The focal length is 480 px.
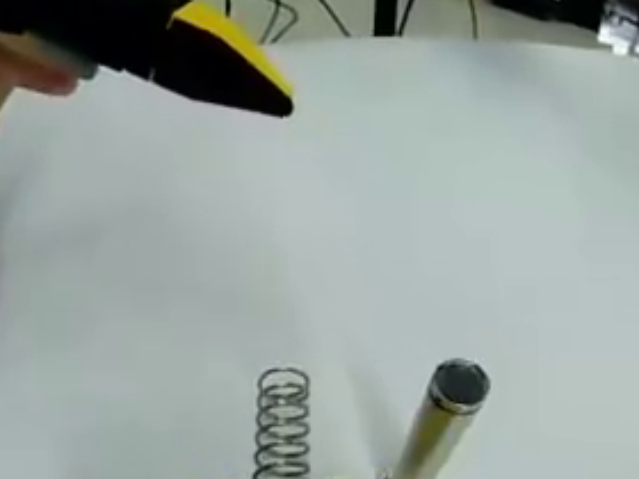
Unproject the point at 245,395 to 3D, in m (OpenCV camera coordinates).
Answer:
(-0.023, 0.049, 0.144)

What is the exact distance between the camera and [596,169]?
27.3 cm

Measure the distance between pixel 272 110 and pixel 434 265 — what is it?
0.305 ft

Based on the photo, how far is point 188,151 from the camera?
26.6cm

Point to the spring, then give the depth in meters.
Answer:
(284, 434), 0.133 meters

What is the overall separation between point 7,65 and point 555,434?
0.25m

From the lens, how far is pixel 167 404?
5.49 inches

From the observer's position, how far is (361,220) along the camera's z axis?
218mm

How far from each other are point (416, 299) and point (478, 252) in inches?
1.73

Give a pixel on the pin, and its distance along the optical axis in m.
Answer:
(439, 418), 0.085 m

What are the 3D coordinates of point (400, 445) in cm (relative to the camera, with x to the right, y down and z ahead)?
(2.5, 6.0, 13.2)

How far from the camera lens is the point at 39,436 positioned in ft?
0.41

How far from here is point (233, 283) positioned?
0.18 meters

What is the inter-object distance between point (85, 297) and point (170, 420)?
0.07 m

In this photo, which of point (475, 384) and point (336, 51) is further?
point (336, 51)

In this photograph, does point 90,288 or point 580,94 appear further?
point 580,94

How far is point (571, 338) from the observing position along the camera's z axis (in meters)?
0.17

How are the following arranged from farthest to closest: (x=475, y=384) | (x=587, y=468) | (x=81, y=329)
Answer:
(x=81, y=329) > (x=587, y=468) > (x=475, y=384)

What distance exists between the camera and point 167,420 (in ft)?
0.44
